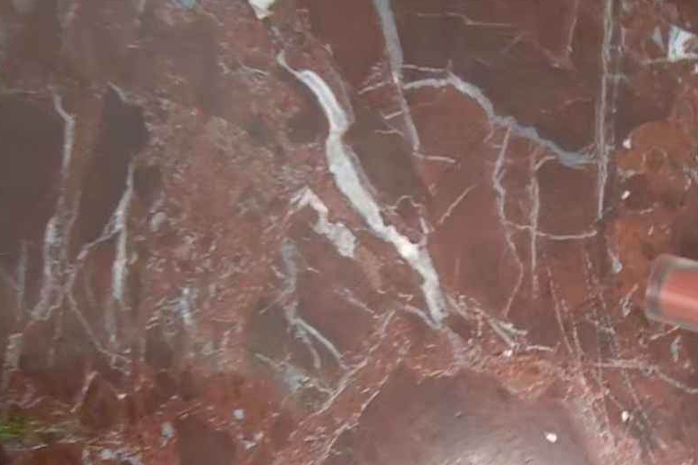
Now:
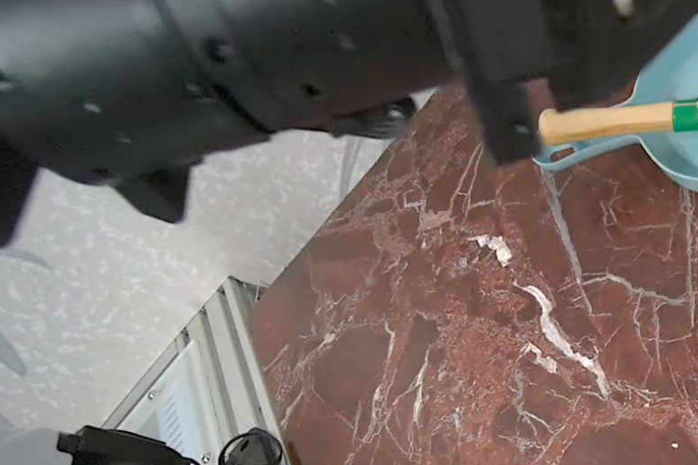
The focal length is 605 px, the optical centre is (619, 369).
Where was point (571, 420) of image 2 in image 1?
[377, 353]
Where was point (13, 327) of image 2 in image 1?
out of view
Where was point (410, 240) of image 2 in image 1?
out of view
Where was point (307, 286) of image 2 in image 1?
out of view
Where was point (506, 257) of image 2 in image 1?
out of view
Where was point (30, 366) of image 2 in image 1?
out of view
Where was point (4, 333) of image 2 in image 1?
out of view
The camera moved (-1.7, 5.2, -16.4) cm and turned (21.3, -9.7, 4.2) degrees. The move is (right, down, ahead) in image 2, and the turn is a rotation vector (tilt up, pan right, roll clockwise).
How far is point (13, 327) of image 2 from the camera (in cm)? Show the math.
In image 1: out of view, so can't triangulate
Depth by eye ≈ 57.8 cm
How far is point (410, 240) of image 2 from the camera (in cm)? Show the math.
In image 1: out of view, so can't triangulate
Depth by eye ≈ 52.6 cm
